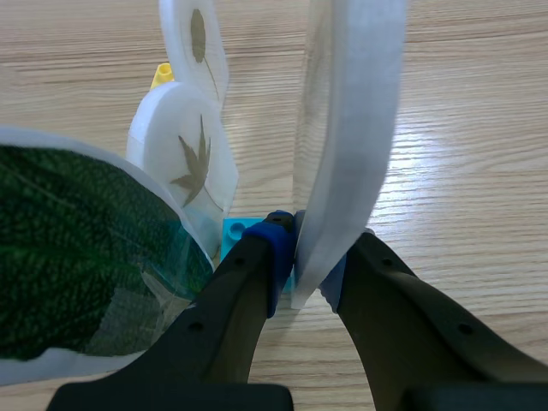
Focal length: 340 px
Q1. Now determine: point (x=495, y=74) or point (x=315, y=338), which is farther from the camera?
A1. Point (x=495, y=74)

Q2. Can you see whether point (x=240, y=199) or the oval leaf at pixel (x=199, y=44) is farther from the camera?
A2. Point (x=240, y=199)

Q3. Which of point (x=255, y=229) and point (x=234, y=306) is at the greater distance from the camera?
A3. Point (x=255, y=229)

